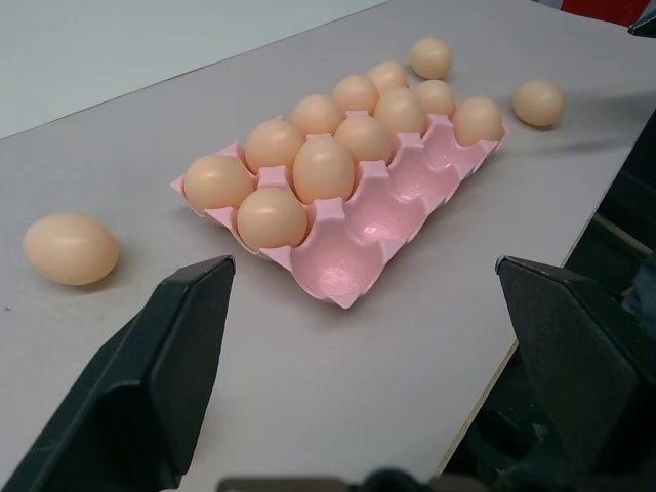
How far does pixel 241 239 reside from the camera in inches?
8.71

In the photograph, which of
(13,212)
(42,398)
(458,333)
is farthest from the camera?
(13,212)

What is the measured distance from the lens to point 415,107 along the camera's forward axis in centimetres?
28.9

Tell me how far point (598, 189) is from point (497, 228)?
10.4 cm

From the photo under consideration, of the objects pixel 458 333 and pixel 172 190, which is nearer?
pixel 458 333

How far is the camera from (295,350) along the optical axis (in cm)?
20.2

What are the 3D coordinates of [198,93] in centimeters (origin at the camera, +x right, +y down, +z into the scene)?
(-11.8, -14.0, 36.4)

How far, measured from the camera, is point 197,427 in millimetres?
77

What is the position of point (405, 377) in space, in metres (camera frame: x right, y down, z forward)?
(0.037, 0.063, 0.195)

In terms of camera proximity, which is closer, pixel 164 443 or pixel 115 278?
pixel 164 443

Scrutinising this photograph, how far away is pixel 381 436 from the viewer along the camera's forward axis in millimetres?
176

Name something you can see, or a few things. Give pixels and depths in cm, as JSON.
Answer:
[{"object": "carton", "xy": [358, 237], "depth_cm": 23.3}]

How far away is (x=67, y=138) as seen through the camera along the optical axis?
0.999 ft

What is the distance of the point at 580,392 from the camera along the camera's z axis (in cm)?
7.1

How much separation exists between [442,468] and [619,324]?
129 millimetres

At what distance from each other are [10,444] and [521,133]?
0.401 metres

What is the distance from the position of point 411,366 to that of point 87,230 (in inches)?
7.10

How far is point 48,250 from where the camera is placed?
0.199 metres
